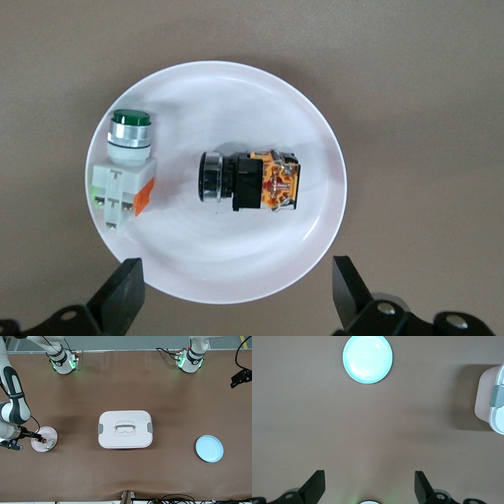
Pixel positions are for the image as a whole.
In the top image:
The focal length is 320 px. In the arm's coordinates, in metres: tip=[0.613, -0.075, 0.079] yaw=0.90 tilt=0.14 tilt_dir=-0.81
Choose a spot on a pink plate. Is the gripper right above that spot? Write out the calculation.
Pink plate: pixel (240, 104)
Spot straight below the gripper: (243, 211)
Gap right in the picture ≈ -0.002 m
Gap up in the picture ≈ 0.070 m
Picture right, in the arm's axes = (cos(yaw), sin(yaw)) = (cos(0.90), sin(0.90)) = (0.622, 0.783)
Picture up, in the arm's axes = (-sin(yaw), cos(yaw)) = (-0.783, 0.622)
Move = gap right × picture right + gap up × picture up = -0.002 × (0.622, 0.783) + 0.070 × (-0.783, 0.622) = (-0.056, 0.042) m
Target = tip + move = (0.613, -0.075) + (-0.056, 0.042) = (0.557, -0.033) m
Length of the move = √((-0.056)² + 0.042²) = 0.070 m
Lined up (within 0.02 m)? 0.070 ≥ 0.02, so no
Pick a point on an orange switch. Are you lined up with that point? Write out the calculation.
Orange switch: pixel (250, 181)
Spot straight below the gripper: (243, 211)
Gap right in the picture ≈ 0.005 m
Gap up in the picture ≈ 0.022 m
Picture right, in the arm's axes = (cos(yaw), sin(yaw)) = (cos(0.90), sin(0.90)) = (0.622, 0.783)
Picture up, in the arm's axes = (-sin(yaw), cos(yaw)) = (-0.783, 0.622)
Move = gap right × picture right + gap up × picture up = 0.005 × (0.622, 0.783) + 0.022 × (-0.783, 0.622) = (-0.014, 0.018) m
Target = tip + move = (0.613, -0.075) + (-0.014, 0.018) = (0.599, -0.057) m
Length of the move = √((-0.014)² + 0.018²) = 0.023 m
Lined up (within 0.02 m)? 0.023 ≥ 0.02, so no
